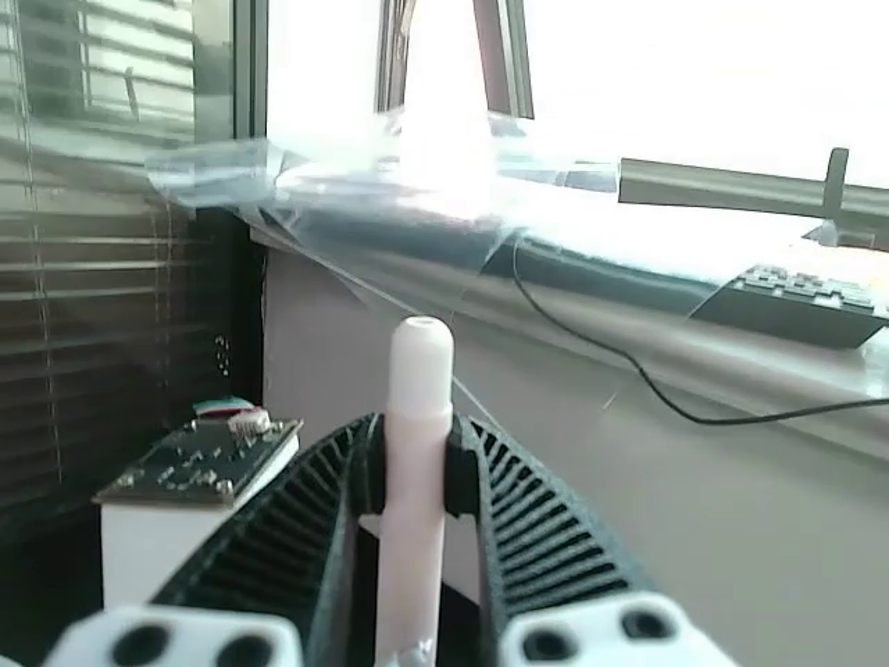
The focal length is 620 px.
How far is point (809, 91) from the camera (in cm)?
52.1
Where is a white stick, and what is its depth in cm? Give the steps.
Location: (421, 361)
Opposite edges: (387, 489), (443, 492)
Size in pixels = √((443 - 387)² + (492 - 489)²) = 56 px
Physical size ≈ 1.1 cm
Distance from the camera = focal length · physical size / size in pixels = 620 · 1.1 / 56 = 12.2 cm
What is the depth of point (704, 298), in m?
0.345
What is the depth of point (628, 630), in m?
0.076
